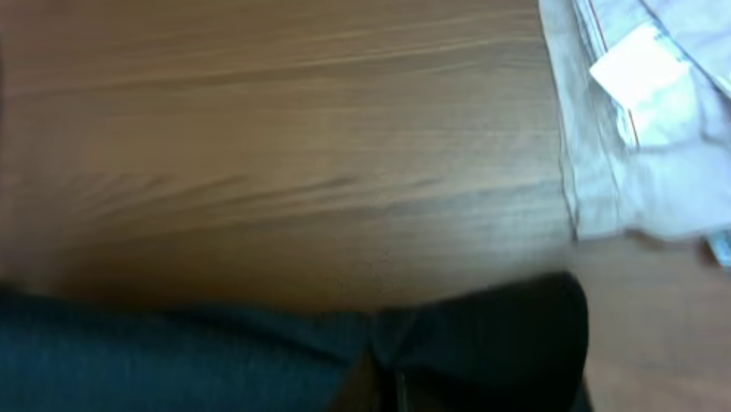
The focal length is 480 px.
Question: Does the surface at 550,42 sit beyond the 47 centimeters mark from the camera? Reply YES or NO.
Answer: NO

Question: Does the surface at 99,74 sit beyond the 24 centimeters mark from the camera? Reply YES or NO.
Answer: YES

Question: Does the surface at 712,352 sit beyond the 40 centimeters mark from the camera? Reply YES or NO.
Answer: NO

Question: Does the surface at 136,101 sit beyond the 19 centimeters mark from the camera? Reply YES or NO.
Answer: YES

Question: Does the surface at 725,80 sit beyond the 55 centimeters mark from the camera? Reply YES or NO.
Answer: NO

